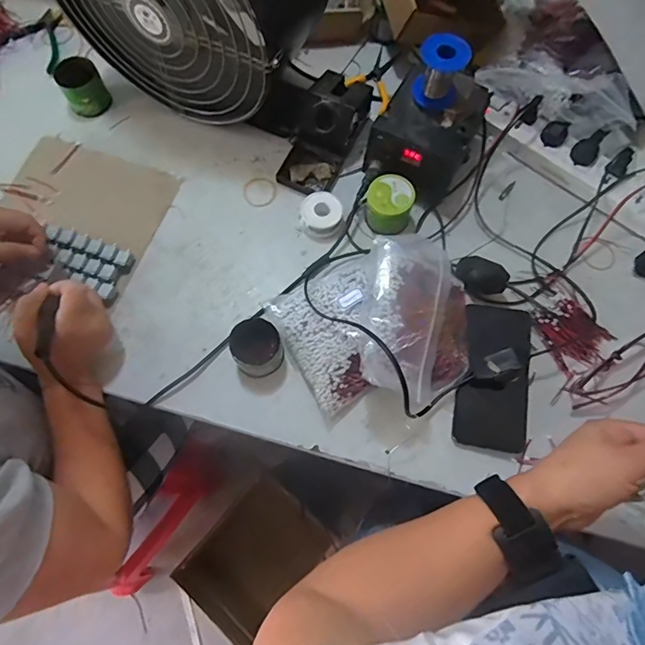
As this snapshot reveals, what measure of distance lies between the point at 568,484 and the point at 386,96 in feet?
1.865

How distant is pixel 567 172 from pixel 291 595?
23.67 inches

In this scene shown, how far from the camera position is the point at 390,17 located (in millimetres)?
635

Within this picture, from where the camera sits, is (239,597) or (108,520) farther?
(239,597)

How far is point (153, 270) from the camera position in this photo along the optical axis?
0.576 meters

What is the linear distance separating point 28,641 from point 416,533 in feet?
4.009

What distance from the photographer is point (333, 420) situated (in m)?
0.523

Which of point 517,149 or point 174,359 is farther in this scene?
point 517,149

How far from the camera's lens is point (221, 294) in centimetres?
57.1

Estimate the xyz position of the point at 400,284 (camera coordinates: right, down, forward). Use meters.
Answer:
(0.080, -0.039, 0.470)

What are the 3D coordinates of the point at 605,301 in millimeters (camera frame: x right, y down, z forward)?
(355, -27, 574)

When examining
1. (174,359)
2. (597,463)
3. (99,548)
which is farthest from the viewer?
(174,359)

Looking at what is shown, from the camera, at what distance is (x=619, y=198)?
59.0cm

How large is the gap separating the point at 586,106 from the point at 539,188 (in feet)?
0.362

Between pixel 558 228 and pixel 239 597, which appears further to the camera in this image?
pixel 239 597

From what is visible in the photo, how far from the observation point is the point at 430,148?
1.735 ft

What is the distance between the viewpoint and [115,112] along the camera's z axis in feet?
2.117

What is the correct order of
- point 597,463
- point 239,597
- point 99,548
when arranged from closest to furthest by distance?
point 597,463 < point 99,548 < point 239,597

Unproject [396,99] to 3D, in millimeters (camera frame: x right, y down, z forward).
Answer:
(90, -271, 558)

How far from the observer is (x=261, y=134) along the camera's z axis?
65.0cm

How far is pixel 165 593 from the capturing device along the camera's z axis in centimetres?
113.3

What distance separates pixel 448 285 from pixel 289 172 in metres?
0.263

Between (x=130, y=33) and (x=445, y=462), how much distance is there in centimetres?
61.5
